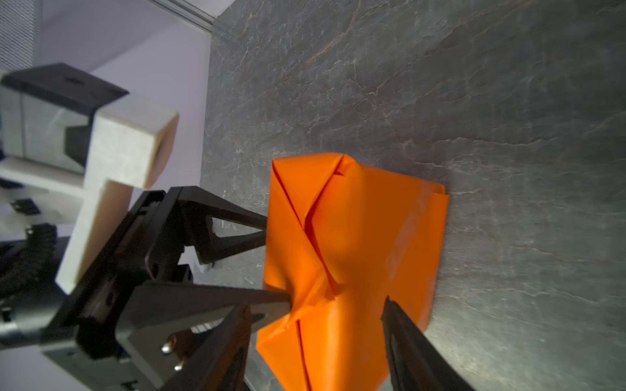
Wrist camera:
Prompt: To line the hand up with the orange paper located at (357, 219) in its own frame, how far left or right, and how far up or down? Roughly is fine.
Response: right: 2 cm / up: 2 cm

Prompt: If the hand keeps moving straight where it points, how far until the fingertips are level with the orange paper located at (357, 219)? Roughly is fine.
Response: approximately 3 cm

